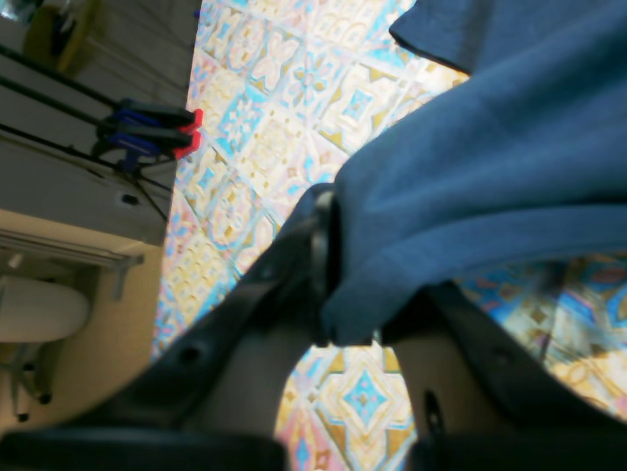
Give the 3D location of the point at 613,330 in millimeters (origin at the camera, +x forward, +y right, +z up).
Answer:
(171, 159, -50)

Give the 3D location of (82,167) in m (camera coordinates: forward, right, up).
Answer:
(1.940, -1.145, 0.338)

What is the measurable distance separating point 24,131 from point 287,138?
1.97 meters

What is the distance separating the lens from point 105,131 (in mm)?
563

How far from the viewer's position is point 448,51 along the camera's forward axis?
285 mm

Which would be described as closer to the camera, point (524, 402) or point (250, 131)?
point (524, 402)

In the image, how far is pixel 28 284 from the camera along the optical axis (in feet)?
8.07

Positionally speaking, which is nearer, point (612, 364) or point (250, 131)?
point (612, 364)

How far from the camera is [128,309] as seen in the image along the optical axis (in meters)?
2.14

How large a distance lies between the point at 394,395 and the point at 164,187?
1943 mm

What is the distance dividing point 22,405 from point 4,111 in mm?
1947

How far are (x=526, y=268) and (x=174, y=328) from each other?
0.41 meters

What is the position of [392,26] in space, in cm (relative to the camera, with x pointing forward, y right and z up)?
(34.2, 7.7, 20.3)

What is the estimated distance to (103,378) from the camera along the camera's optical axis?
213.7 cm

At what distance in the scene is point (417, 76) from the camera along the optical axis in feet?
1.01

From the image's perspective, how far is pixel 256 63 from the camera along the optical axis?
0.51 m

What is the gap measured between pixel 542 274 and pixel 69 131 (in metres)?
2.26

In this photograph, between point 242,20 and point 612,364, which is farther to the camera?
point 242,20

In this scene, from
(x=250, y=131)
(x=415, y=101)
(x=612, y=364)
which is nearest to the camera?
(x=612, y=364)

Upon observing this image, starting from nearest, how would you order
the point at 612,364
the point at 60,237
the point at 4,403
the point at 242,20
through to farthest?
the point at 612,364 → the point at 242,20 → the point at 60,237 → the point at 4,403

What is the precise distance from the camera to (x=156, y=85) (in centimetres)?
222.9

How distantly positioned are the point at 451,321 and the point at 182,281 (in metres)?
0.47

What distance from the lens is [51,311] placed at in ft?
7.92
